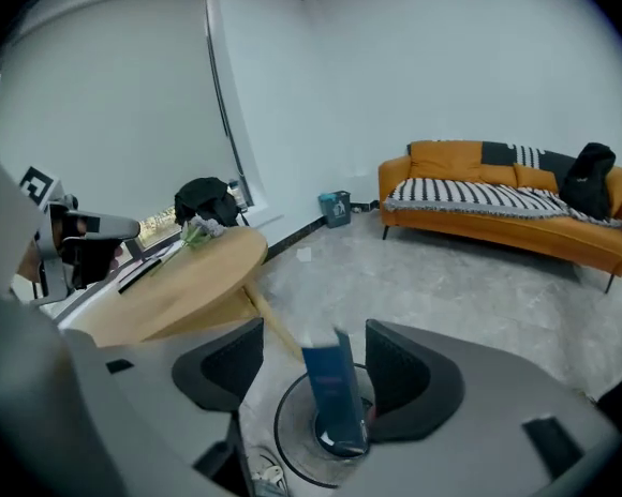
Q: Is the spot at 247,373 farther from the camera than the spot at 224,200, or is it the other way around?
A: My answer is the spot at 224,200.
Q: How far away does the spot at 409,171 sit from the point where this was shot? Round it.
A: Close to 99 centimetres.
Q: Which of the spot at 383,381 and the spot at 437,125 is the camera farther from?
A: I'd go with the spot at 437,125.
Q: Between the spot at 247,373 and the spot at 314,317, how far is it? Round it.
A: Best guess: 69 centimetres.
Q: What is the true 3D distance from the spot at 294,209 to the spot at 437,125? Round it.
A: My estimate is 132 centimetres.
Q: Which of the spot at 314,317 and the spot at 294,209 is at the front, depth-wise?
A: The spot at 314,317 is nearer.
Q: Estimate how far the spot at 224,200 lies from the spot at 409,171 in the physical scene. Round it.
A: I'd say 126 centimetres.
